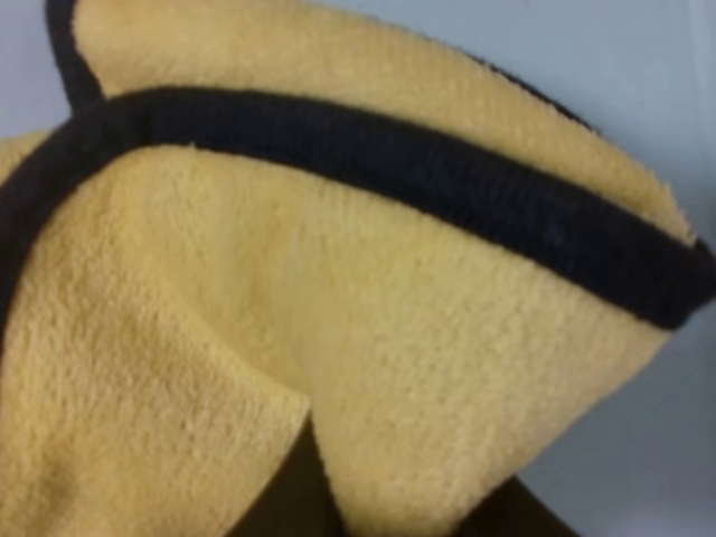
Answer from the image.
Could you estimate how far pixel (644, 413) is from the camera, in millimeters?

It's roughly 191 mm from the lens.

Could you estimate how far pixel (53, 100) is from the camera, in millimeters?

It's roughly 161 mm from the lens.

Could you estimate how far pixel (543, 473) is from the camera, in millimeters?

It's roughly 189 mm from the lens.

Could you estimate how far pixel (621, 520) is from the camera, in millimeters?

It's roughly 194 mm from the lens.

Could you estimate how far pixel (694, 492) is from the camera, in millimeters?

It's roughly 196 mm from the lens.

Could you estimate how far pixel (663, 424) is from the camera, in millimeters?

It's roughly 192 mm from the lens.

